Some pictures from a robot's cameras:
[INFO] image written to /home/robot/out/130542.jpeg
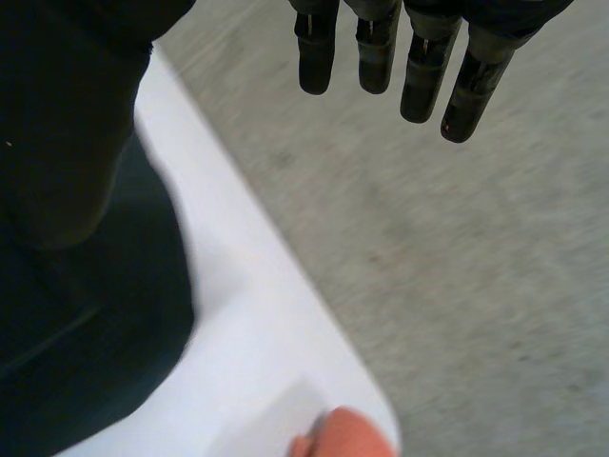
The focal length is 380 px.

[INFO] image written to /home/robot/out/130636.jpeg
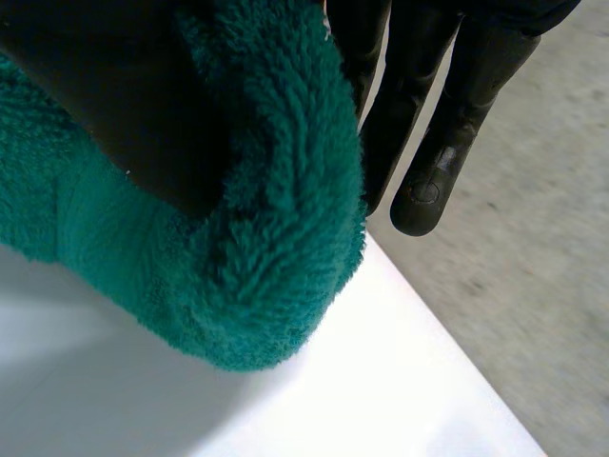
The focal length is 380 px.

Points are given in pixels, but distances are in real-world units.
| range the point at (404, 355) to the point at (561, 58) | 456 millimeters |
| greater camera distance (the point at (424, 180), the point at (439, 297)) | the point at (439, 297) |
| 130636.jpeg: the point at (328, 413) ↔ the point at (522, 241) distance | 425 millimeters |
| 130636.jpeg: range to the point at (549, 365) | 496 millimeters |
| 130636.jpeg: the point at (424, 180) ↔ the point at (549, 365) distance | 512 millimeters |
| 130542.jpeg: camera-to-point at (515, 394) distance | 540 millimeters |
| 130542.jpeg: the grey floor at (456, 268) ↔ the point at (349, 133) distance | 246 millimeters |
